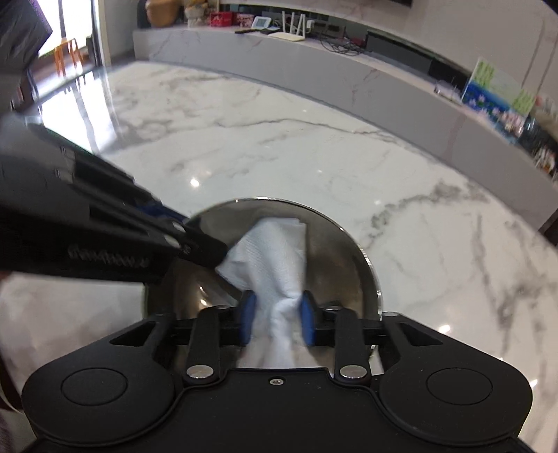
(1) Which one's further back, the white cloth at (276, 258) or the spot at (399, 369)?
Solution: Probably the white cloth at (276, 258).
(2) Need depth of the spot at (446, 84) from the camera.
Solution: 1.041 m from the camera.
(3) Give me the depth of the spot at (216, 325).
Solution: Roughly 0.078 m.
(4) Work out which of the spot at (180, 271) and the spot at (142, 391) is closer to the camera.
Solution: The spot at (142, 391) sits closer.
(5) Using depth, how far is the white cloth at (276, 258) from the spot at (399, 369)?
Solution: It comes to 0.092 m.
